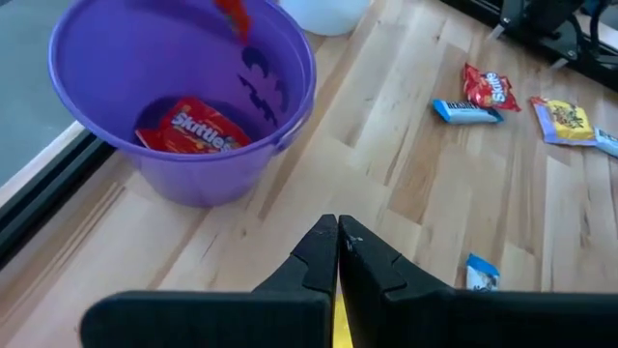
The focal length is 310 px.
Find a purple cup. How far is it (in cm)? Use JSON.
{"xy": [145, 52], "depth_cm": 23.8}
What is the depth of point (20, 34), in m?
1.246
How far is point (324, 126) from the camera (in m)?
0.326
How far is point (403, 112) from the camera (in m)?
0.360
